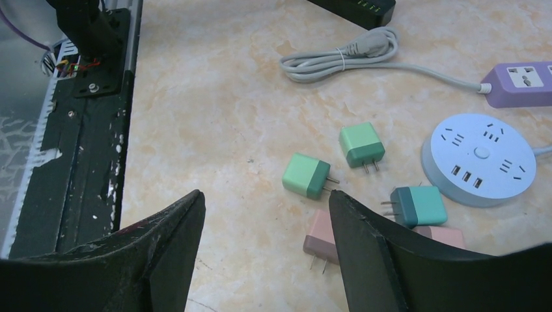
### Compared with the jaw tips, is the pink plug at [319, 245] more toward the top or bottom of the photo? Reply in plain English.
The pink plug at [319, 245] is closer to the bottom edge than the jaw tips.

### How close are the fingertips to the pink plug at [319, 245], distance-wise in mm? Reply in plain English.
That's about 155 mm.

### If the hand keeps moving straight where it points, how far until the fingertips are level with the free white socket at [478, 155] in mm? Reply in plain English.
The free white socket at [478, 155] is 120 mm ahead.

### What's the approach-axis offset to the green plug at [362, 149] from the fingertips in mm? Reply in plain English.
The green plug at [362, 149]: 137 mm.

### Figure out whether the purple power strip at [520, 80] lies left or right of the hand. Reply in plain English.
Right, no doubt.

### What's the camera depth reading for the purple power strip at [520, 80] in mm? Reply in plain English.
That's 348 mm.

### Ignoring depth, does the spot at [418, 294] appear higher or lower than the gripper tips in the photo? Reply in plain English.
In the photo, the spot at [418, 294] appears lower than the gripper tips.

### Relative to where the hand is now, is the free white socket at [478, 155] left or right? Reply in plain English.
Should be right.

